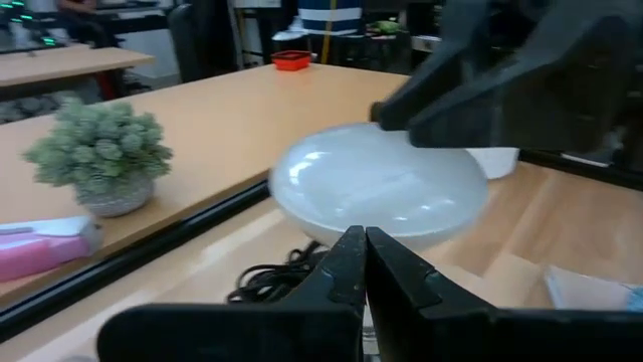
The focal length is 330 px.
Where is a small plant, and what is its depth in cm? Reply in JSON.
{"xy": [101, 149], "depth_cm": 35.6}
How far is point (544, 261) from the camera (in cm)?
32.1
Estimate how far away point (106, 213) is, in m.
0.410
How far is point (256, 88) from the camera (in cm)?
98.7
